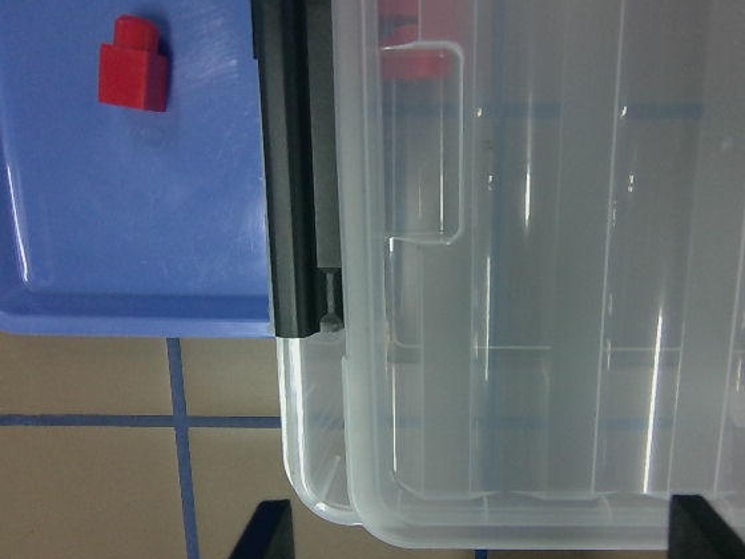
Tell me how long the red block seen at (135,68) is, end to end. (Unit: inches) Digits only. 2.3
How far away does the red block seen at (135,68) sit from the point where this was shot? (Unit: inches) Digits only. 16.2
